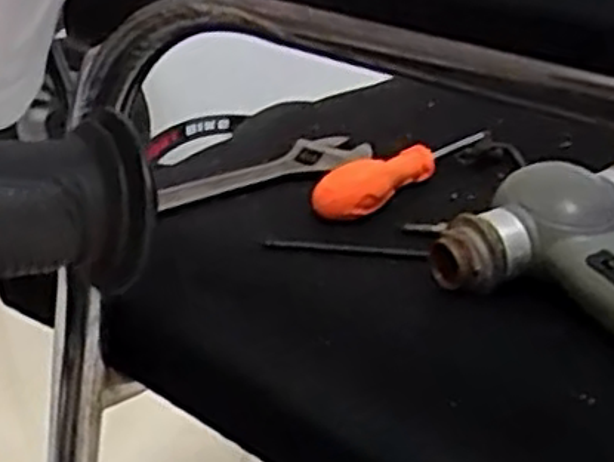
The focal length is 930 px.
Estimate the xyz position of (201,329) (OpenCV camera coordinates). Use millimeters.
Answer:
(-52, 49, 459)

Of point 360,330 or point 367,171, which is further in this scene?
point 367,171

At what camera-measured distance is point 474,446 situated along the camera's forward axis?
0.399m

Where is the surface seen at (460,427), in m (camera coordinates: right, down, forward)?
(0.067, 0.086, 0.407)

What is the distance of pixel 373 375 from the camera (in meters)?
0.420

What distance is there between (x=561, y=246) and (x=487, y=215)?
0.049m

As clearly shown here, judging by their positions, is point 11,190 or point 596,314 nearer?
point 11,190

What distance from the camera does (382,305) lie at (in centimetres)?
46.5

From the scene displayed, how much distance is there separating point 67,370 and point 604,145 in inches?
15.72

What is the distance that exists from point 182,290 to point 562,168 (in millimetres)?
216

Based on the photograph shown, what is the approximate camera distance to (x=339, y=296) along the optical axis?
1.502ft

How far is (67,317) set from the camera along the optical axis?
0.466 meters

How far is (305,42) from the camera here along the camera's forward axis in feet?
1.018

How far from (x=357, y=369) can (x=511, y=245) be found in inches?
4.74

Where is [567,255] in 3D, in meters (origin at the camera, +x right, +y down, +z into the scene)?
(0.133, 0.013, 0.479)

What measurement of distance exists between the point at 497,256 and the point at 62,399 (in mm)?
241

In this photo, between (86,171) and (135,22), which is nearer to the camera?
(86,171)

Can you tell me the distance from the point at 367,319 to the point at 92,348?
5.61 inches

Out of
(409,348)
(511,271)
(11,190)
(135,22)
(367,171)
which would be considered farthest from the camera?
(367,171)

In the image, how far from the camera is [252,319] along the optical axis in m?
0.445

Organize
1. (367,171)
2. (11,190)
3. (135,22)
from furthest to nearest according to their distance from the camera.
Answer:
(367,171), (135,22), (11,190)

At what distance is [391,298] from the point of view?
473 mm

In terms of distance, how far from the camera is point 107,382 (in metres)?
0.496
